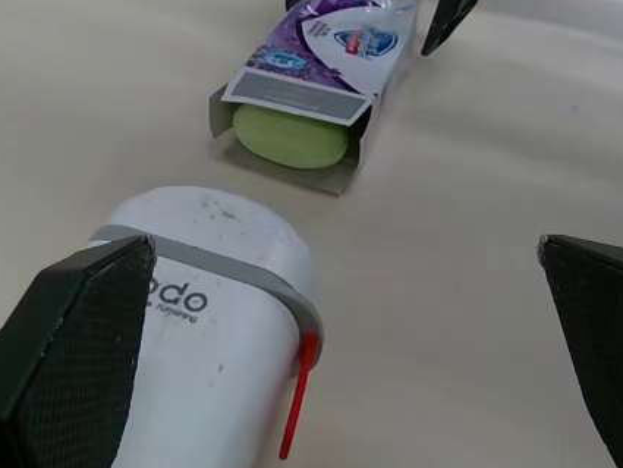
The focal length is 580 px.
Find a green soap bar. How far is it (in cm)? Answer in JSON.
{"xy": [289, 140], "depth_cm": 24.8}
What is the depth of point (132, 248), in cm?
9.5
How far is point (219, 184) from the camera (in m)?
0.24
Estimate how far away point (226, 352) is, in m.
0.14
